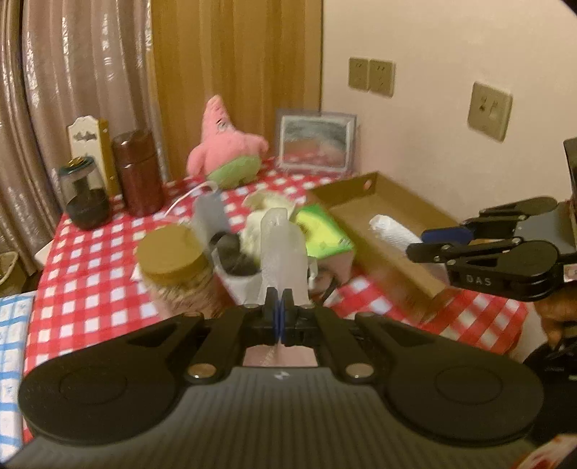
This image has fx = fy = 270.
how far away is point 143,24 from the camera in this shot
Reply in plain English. The estimated depth of point 143,24 from the camera is 98.9 cm.
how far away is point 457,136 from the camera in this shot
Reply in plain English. The estimated depth of point 457,136 from the camera is 43.7 cm.
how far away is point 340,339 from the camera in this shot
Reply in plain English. The estimated depth of point 340,339 from the camera is 7.4 cm.
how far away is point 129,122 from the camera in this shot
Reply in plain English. The estimated depth of point 129,122 from the camera is 126.4 cm.
